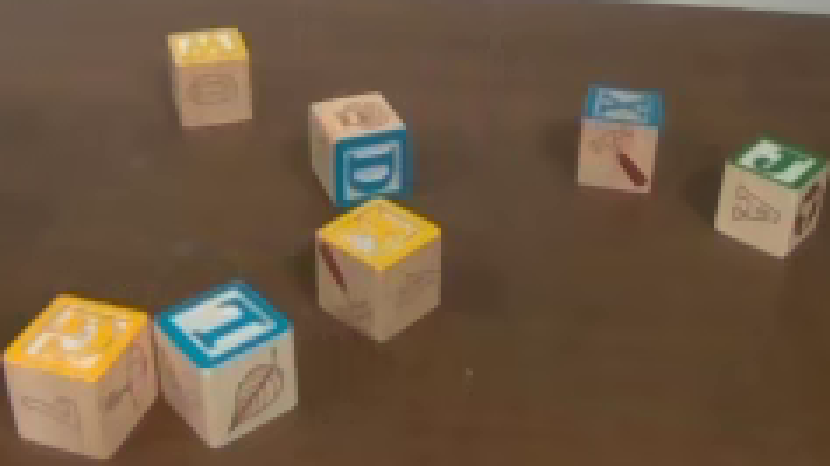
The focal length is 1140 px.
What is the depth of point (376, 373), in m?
0.366
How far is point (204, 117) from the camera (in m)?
0.497
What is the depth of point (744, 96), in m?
0.553
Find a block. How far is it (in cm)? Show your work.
Location: (78, 359)
Opposite edges: (3, 359), (157, 393)
Apparent size = √((157 - 3)² + (393 - 359)²) = 158 px
Real size ≈ 4.5 cm
Distance from the camera = focal length × real size / apparent size = 1140 × 4.5 / 158 = 32.5 cm
